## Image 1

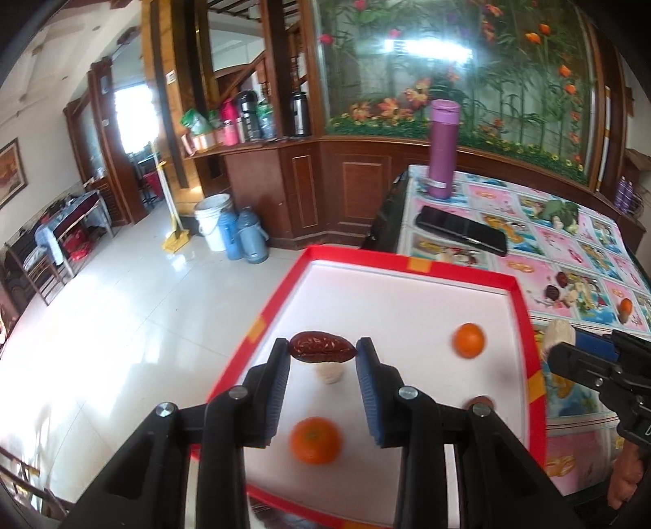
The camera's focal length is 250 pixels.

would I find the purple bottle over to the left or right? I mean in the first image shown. right
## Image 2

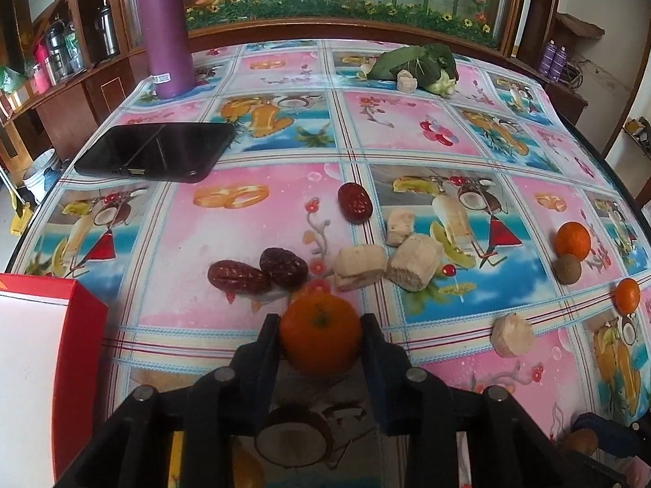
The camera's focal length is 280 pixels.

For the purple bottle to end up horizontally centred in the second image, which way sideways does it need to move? right
